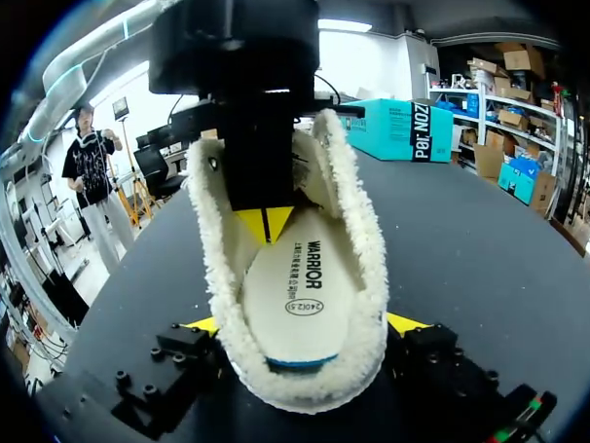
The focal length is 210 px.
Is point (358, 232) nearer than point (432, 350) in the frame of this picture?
No

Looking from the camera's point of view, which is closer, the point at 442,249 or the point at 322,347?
the point at 322,347

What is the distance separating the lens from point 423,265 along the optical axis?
134 mm

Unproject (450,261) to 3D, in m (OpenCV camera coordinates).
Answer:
(0.127, 0.030, 0.130)

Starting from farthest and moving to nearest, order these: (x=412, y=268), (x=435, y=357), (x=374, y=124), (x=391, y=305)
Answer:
(x=374, y=124) > (x=412, y=268) > (x=391, y=305) > (x=435, y=357)

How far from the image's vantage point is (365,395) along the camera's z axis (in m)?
0.06

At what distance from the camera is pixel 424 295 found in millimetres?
109

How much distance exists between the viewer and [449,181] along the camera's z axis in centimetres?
29.4

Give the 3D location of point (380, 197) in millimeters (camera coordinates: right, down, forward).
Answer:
(110, -33, 248)

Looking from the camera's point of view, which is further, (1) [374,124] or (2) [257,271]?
(1) [374,124]

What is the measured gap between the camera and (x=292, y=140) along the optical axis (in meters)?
0.12

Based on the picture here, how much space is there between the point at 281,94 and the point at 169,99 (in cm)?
372.9

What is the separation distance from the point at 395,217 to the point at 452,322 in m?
0.13

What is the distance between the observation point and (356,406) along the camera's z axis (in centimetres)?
6.0

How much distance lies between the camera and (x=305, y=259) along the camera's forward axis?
0.384ft

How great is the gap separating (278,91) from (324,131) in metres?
0.04

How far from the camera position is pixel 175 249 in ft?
0.64

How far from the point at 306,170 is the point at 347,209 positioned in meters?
0.06

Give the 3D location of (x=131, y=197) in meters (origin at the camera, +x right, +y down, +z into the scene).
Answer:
(-2.564, -0.443, 2.447)

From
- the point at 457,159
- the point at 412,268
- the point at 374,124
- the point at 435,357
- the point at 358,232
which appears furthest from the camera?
the point at 457,159

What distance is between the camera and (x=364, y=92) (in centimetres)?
258.7

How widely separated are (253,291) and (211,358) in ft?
0.13

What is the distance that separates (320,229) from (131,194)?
3522mm
